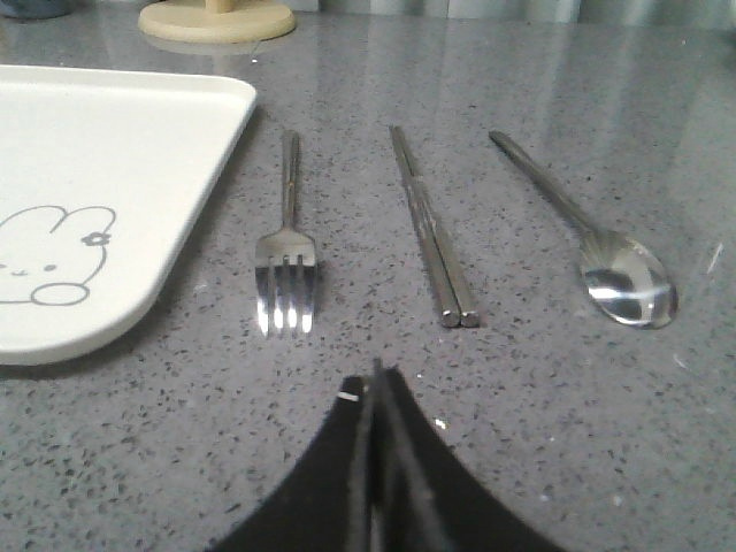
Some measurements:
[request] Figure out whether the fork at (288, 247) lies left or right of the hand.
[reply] Left.
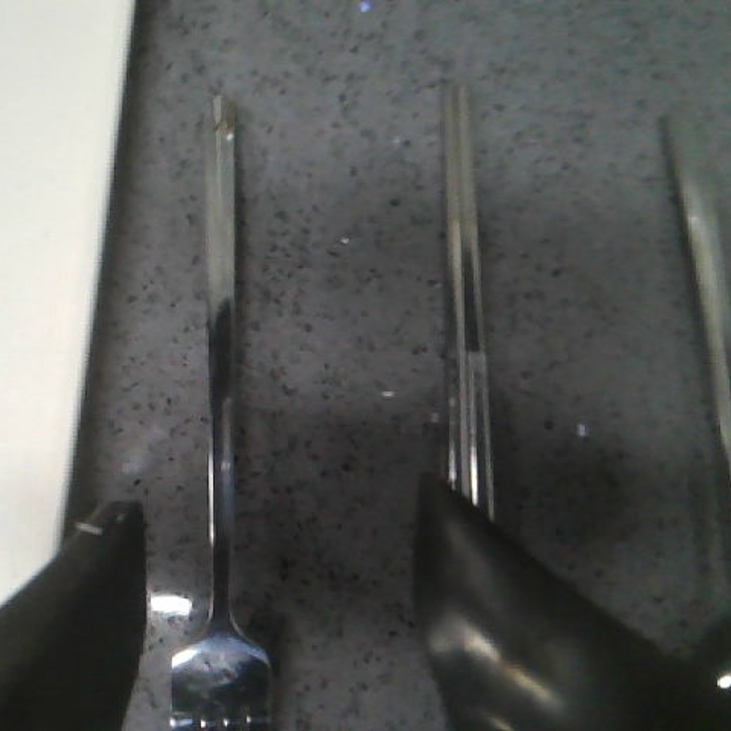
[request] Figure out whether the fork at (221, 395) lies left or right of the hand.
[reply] Left.
